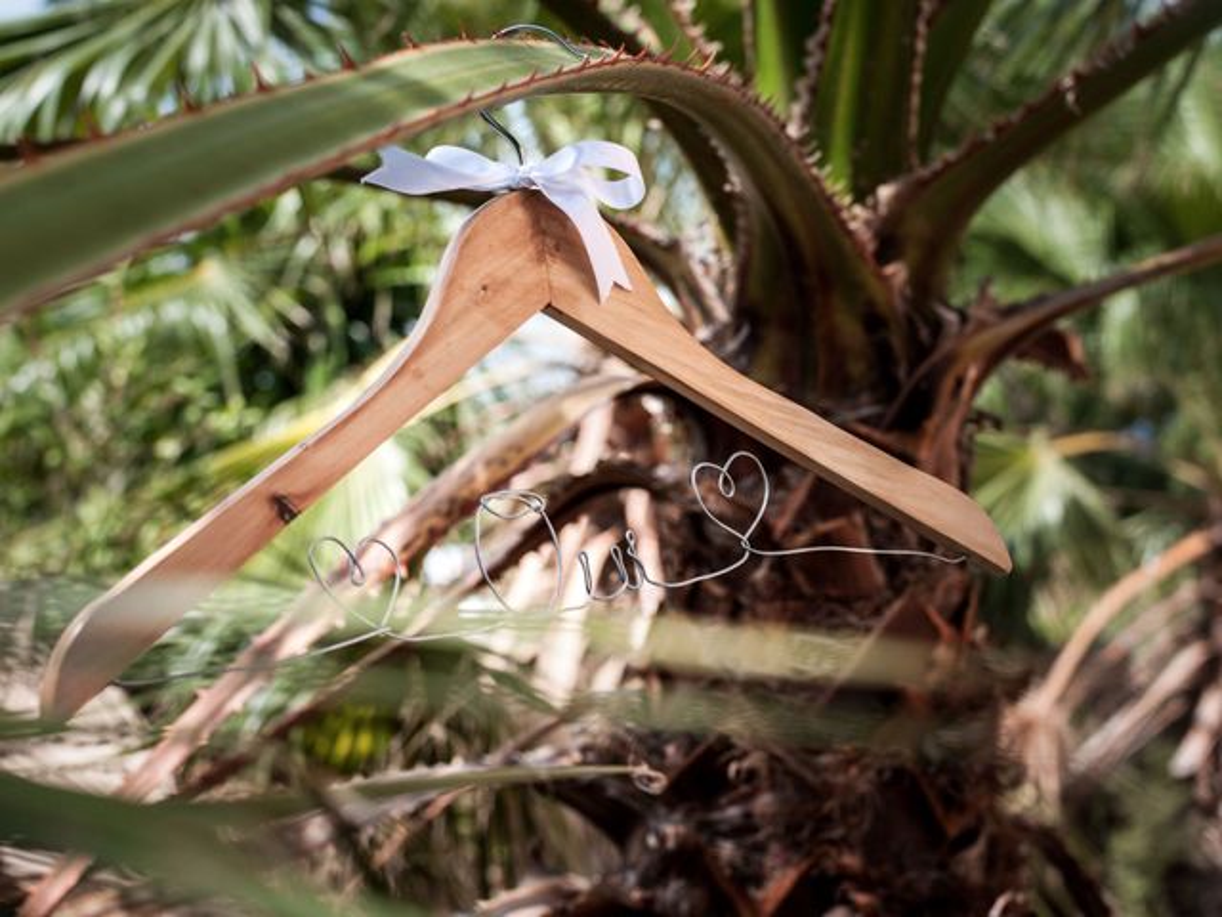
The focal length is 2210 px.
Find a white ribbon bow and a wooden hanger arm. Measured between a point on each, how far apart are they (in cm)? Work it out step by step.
White ribbon bow: pixel (539, 176), depth ≈ 100.2 cm
Wooden hanger arm: pixel (314, 463), depth ≈ 94.1 cm
Difference in the image plane ≈ 16.0 cm
Depth difference = 100.2 − 94.1 = 6.1 cm
Distance = √(difference in the image plane² + depth difference²) = √(16.0² + 6.1²) = 17.1 cm
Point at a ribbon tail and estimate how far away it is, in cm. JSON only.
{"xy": [592, 237], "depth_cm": 98.9}
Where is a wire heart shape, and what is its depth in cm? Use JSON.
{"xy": [358, 579], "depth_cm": 108.5}
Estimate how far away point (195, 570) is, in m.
0.913
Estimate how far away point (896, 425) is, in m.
1.410
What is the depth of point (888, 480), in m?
1.061
